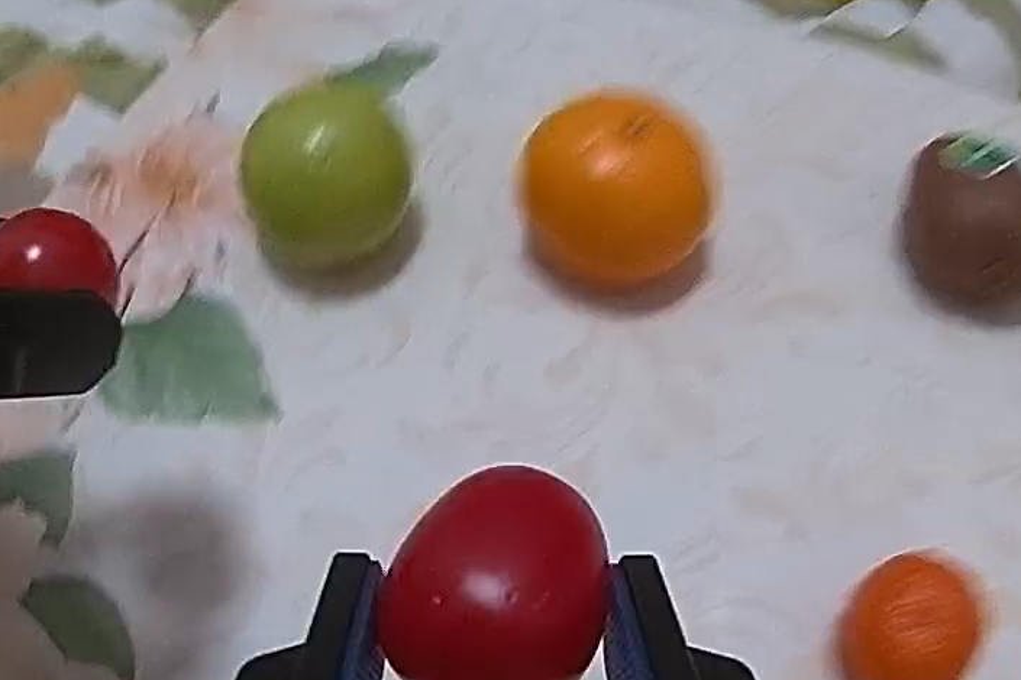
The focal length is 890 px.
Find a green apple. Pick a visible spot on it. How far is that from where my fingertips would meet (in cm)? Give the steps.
Where the fingertips would meet: pixel (495, 608), depth ≈ 12.9 cm
Green apple: pixel (328, 159), depth ≈ 24.6 cm
Ahead = object depth − fingertip depth = 24.6 − 12.9 = 11.7 cm
Right of the fingertips ≈ -4.6 cm
Down from the fingertips ≈ -9.4 cm
Total distance = √(ahead² + right² + down²) = √(11.7² + (-4.6)² + (-9.4)²) = 15.7 cm
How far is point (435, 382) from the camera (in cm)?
25.3
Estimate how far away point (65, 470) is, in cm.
24.1
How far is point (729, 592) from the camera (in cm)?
21.3
